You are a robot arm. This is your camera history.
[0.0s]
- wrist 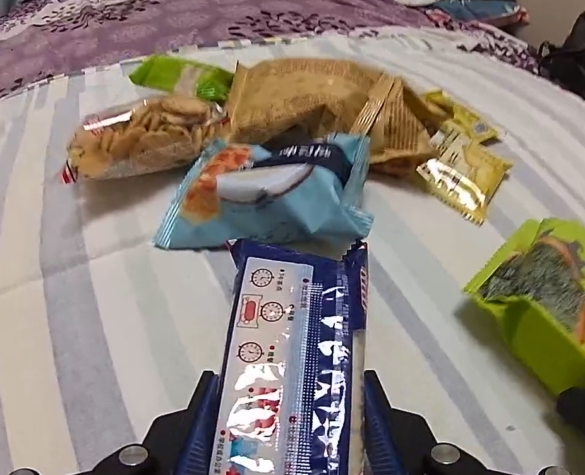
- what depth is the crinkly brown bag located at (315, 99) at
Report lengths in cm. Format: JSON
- {"estimate_cm": 21}
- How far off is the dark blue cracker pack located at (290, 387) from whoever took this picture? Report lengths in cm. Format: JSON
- {"estimate_cm": 11}
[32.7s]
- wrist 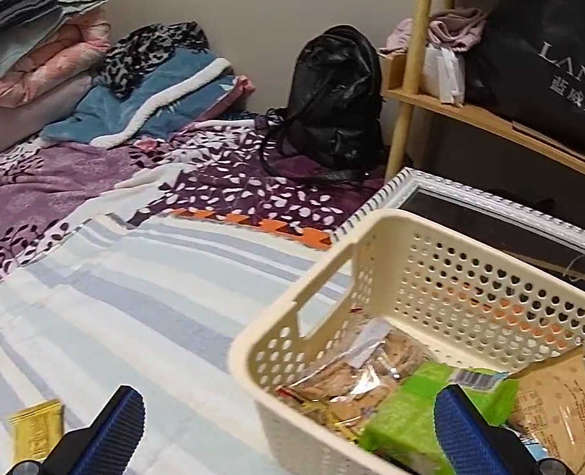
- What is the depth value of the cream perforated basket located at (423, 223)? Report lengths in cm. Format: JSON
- {"estimate_cm": 28}
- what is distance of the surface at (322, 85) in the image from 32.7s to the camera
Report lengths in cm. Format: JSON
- {"estimate_cm": 79}
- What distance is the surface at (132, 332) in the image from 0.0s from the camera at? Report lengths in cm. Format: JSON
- {"estimate_cm": 15}
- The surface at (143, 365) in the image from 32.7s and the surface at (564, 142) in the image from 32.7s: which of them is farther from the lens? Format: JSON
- {"estimate": "surface at (564, 142) in the image from 32.7s"}
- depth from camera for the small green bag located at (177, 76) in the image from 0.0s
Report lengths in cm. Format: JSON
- {"estimate_cm": 24}
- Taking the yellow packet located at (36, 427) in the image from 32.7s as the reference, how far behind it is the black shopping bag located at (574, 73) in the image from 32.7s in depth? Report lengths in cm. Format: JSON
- {"estimate_cm": 21}
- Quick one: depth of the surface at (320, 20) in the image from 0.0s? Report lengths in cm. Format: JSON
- {"estimate_cm": 74}
